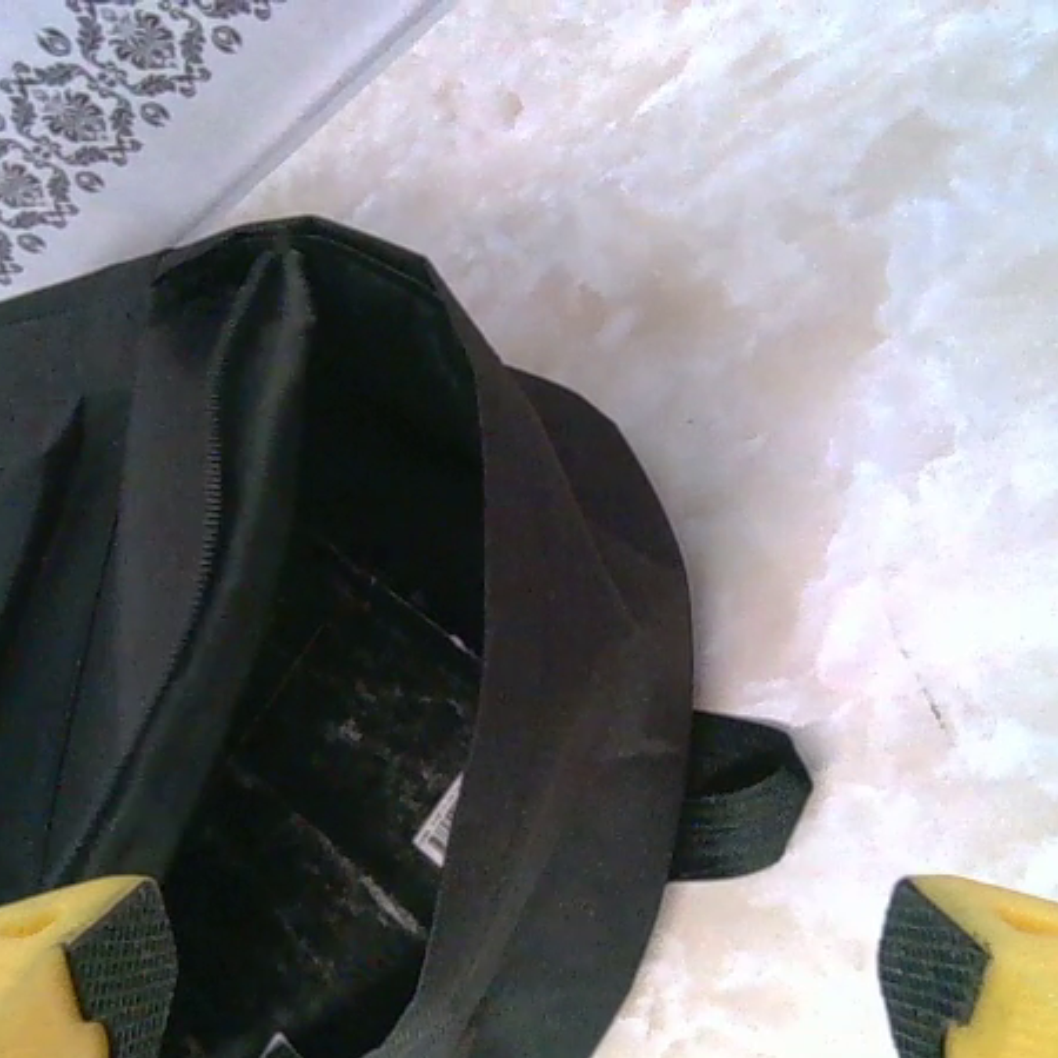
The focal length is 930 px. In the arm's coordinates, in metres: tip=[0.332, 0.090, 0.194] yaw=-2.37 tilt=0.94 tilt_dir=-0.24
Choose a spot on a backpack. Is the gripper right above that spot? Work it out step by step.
Backpack: pixel (342, 570)
Where the gripper would land: (940, 885)
Gap right in the picture ≈ -0.179 m
Gap up in the picture ≈ 0.107 m
Picture right, in the arm's axes = (cos(yaw), sin(yaw)) = (cos(-2.37), sin(-2.37)) = (-0.717, -0.697)
Picture up, in the arm's axes = (-sin(yaw), cos(yaw)) = (0.697, -0.717)
Move = gap right * picture right + gap up * picture up = -0.179 * (-0.717, -0.697) + 0.107 * (0.697, -0.717) = (0.203, 0.048) m
New position = tip + move = (0.332, 0.090) + (0.203, 0.048) = (0.535, 0.138) m
Length of the move = sqrt(0.203^2 + 0.048^2) = 0.209 m
Lined up (within 0.02 m)? 0.209 >= 0.02, so no
